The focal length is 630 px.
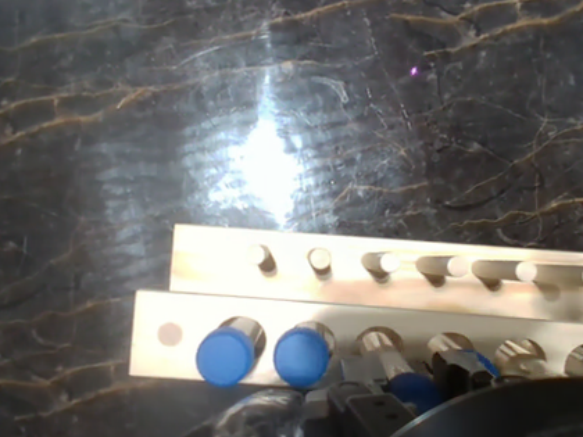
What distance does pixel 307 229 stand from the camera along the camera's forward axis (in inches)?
13.46

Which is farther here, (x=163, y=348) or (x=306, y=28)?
(x=306, y=28)

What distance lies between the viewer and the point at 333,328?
0.849 ft

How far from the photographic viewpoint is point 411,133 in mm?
344

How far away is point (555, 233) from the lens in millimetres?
342

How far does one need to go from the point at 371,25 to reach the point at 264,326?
18.3cm

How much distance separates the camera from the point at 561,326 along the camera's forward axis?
0.855 feet

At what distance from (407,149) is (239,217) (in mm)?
99

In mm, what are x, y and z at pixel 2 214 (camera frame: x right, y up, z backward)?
(-156, 2, -342)

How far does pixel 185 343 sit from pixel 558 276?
0.17 meters

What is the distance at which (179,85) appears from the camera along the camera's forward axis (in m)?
0.34

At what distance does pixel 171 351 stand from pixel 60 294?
0.375 feet

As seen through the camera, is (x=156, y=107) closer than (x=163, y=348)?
No

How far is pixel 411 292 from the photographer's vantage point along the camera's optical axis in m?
0.33

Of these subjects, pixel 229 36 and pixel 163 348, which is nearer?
pixel 163 348

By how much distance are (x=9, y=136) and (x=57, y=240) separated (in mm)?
62

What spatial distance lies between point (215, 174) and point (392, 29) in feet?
0.41

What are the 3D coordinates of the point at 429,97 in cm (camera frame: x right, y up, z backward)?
(7.6, 6.6, -34.5)

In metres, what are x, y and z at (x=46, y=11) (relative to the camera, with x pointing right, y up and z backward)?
(-0.133, 0.112, -0.347)

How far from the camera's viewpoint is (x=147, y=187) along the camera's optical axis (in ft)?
1.12

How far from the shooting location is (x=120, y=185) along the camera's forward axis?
0.34 m
